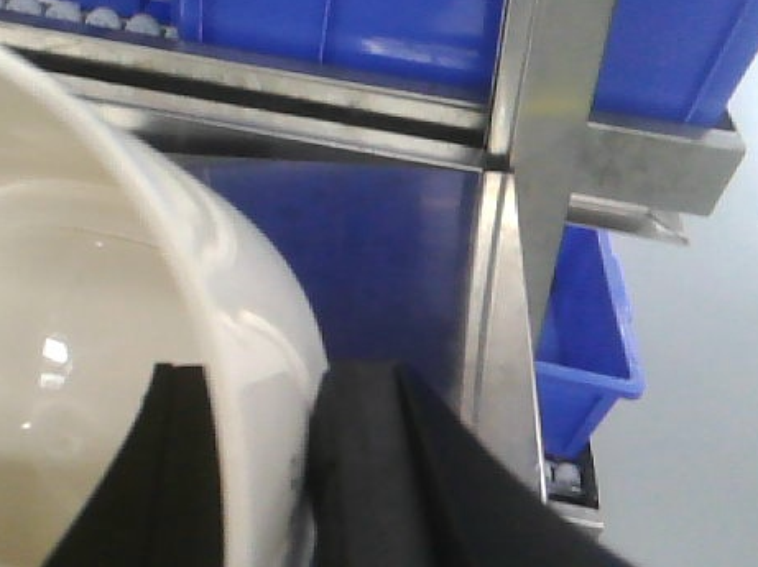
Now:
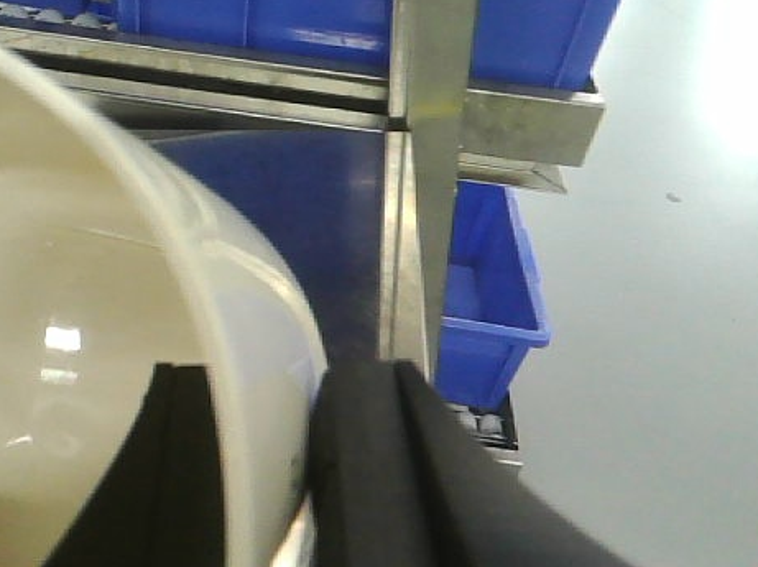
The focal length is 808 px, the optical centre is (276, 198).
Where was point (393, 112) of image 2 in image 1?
[493, 147]
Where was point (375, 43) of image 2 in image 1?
[475, 64]
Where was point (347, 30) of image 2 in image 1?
[443, 48]
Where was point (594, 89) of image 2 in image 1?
[731, 126]
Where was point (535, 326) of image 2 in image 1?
[626, 374]
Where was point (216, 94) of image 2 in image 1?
[285, 116]
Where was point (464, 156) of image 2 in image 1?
[572, 196]
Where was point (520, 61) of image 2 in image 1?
[645, 91]
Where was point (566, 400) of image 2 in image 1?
[644, 443]
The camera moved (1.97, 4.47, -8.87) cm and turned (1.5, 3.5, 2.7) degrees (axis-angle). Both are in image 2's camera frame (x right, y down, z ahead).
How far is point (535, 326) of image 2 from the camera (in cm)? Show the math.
In image 1: (626, 374)
Lens distortion: small
Corrected for the turn = (626, 374) rotated by (-1.5, -3.5, -2.7) degrees = (579, 376)
Shift in y = 376 - 326 = 50 px
Pixels from centre = 376 - 198 = 178 px
Depth = (focal length * move down - pixels from centre * move ahead) / shift = (808 * 4.47 - 178 * (-8.87)) / 50 = (3611.76 - (-1578.86)) / 50 = 5190.62 / 50 = 103.8 cm
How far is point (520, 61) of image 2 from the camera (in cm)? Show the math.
In image 1: (645, 91)
Lens distortion: small
Corrected for the turn = (645, 91) rotated by (-1.5, -3.5, -2.7) degrees = (581, 99)
Shift in x = 581 - 520 = 61 px
Pixels from centre = 581 - 276 = 305 px
Depth = (focal length * move right - pixels from centre * move ahead) / shift = (808 * 1.97 - 305 * (-8.87)) / 61 = (1591.76 - (-2705.35)) / 61 = 4297.11 / 61 = 70.4 cm
